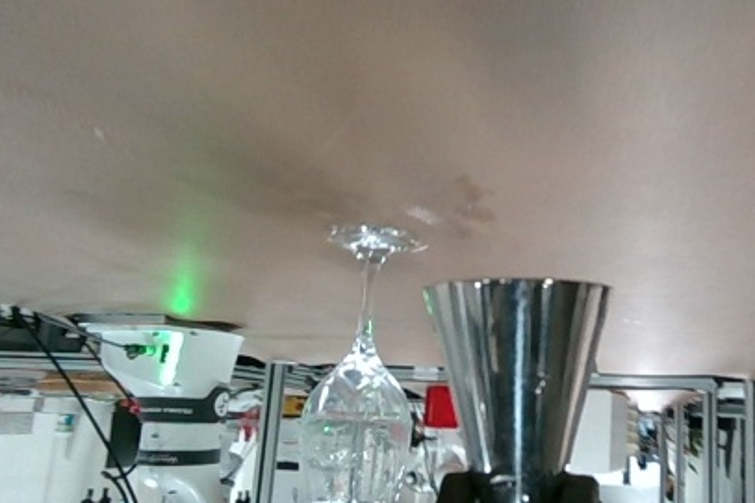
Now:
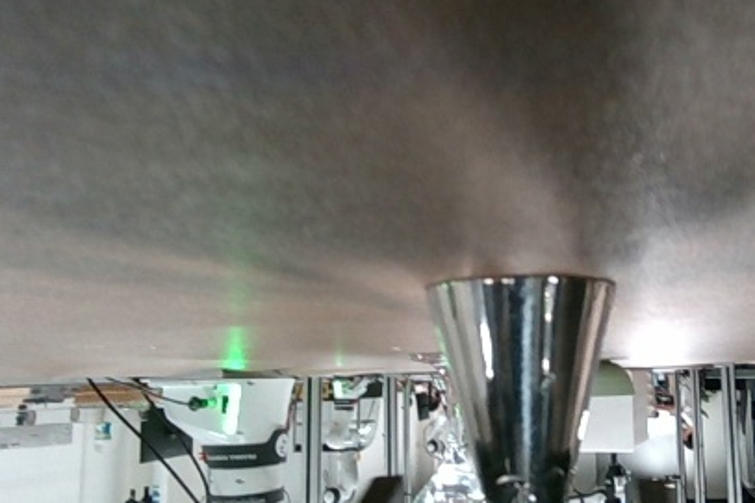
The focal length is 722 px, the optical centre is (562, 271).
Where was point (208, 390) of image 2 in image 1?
[148, 337]
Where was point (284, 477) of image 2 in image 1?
[221, 439]
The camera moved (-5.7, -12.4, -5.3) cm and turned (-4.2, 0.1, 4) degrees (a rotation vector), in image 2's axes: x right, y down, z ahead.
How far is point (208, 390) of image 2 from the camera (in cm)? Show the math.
Match in image 1: (148, 337)
Lens distortion: small
Without the rotation = (148, 337) rotated by (4.2, -0.1, -4) degrees = (152, 313)
Parallax in y = 313 - 390 = -77 px
Pixels from centre = 313 - 271 = 42 px
Depth = (focal length × move down - pixels from centre × move ahead) / parallax = (722 × (-12.4) - 42 × (-5.3)) / (-77) = (-8952.8 - (-222.6)) / (-77) = -8730.2 / (-77) = 113.4 cm
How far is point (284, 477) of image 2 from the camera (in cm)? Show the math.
Match in image 1: (221, 439)
Lens distortion: small
Without the rotation = (221, 439) rotated by (4.2, -0.1, -4) degrees = (235, 407)
Parallax in y = 407 - 477 = -70 px
Pixels from centre = 407 - 271 = 136 px
Depth = (focal length × move down - pixels from centre × move ahead) / parallax = (722 × (-12.4) - 136 × (-5.3)) / (-70) = (-8952.8 - (-720.8)) / (-70) = -8232 / (-70) = 117.6 cm
